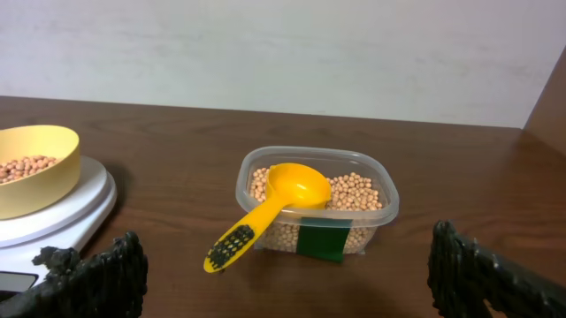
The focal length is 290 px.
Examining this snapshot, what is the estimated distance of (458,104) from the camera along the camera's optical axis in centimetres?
60.9

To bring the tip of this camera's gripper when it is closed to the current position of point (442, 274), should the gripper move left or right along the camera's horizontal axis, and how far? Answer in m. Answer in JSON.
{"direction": "right", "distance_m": 0.047}

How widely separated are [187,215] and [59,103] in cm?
45.6

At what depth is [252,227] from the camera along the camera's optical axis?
8.73 inches

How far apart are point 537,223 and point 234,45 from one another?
54.5 cm

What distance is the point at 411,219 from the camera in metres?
0.360

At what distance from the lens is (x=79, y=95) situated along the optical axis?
591 mm

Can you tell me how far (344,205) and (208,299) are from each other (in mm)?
160

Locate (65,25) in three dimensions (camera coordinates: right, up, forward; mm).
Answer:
(-395, 243, 521)

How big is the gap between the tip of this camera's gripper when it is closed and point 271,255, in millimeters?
213

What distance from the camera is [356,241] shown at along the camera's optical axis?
285 mm

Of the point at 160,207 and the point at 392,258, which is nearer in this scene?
the point at 392,258

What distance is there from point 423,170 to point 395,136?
0.117 meters

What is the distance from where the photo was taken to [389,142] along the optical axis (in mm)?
534

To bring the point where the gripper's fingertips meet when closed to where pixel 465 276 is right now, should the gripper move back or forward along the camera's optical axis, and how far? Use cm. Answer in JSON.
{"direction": "back", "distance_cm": 2.3}

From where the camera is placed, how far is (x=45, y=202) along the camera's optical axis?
0.882 feet

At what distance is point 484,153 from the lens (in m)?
0.527

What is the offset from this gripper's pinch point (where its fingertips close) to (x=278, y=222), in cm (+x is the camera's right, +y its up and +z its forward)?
(-0.2, -2.2, 15.6)

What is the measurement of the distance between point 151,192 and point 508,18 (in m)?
0.679

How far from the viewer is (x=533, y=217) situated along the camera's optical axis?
0.380 metres

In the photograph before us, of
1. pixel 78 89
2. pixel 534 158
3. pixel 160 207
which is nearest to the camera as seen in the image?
pixel 160 207

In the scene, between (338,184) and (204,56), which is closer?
(338,184)

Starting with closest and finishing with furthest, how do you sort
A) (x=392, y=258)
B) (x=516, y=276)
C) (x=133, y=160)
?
1. (x=516, y=276)
2. (x=392, y=258)
3. (x=133, y=160)

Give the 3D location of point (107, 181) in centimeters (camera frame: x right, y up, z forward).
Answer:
(-19.9, -2.8, 32.9)

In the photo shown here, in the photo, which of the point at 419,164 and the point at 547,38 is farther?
the point at 547,38

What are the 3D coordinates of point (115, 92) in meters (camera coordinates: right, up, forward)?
(-0.340, 0.135, 0.588)

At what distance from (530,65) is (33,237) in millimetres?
828
